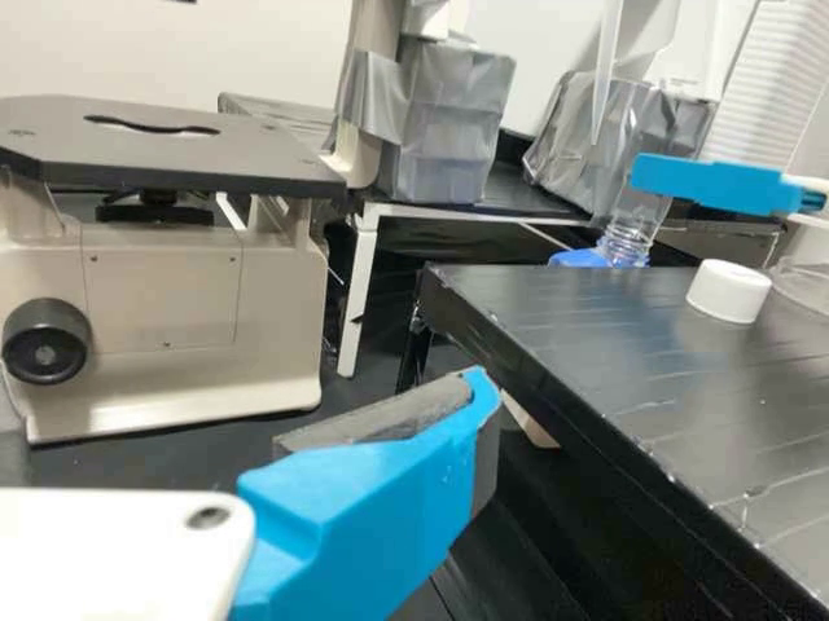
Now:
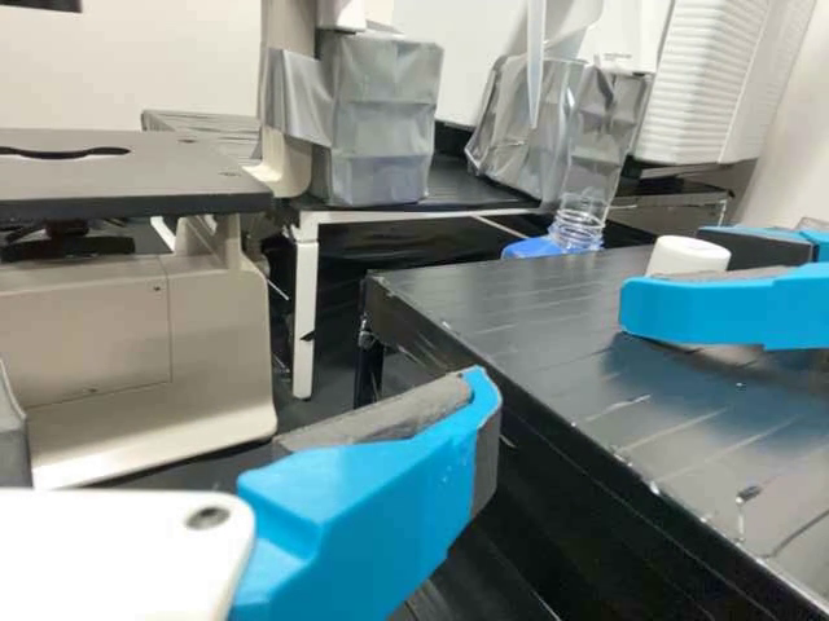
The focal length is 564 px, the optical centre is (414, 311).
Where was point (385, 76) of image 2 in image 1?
[458, 84]
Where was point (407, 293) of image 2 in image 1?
[460, 285]
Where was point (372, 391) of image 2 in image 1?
[416, 374]
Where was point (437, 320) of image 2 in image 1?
[486, 312]
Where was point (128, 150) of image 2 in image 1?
[219, 131]
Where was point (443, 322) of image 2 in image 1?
[492, 315]
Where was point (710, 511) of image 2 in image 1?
[718, 501]
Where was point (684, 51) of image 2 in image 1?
[751, 82]
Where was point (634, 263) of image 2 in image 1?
[677, 282]
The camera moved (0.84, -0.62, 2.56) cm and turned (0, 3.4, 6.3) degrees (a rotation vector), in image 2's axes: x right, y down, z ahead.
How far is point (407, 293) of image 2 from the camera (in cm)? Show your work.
Same point in image 1: (460, 285)
Lens distortion: small
Corrected for the turn = (460, 285) rotated by (0, -3.4, -6.3) degrees = (423, 282)
Parallax in x = 423 - 407 = 16 px
Pixels from centre = 423 - 414 = 9 px
Depth = (focal length · move right - pixels from centre · move ahead) / parallax = (564 · 0.84 - 9 · 2.56) / 16 = (473.76 - 23.04) / 16 = 450.72 / 16 = 28.2 cm
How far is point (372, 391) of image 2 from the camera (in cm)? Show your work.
Same point in image 1: (416, 374)
Lens distortion: small
Corrected for the turn = (416, 374) rotated by (0, -3.4, -6.3) degrees = (389, 375)
Parallax in x = 389 - 372 = 17 px
Pixels from centre = 389 - 414 = -25 px
Depth = (focal length · move right - pixels from centre · move ahead) / parallax = (564 · 0.84 - (-25) · 2.56) / 17 = (473.76 - (-64)) / 17 = 537.76 / 17 = 31.6 cm
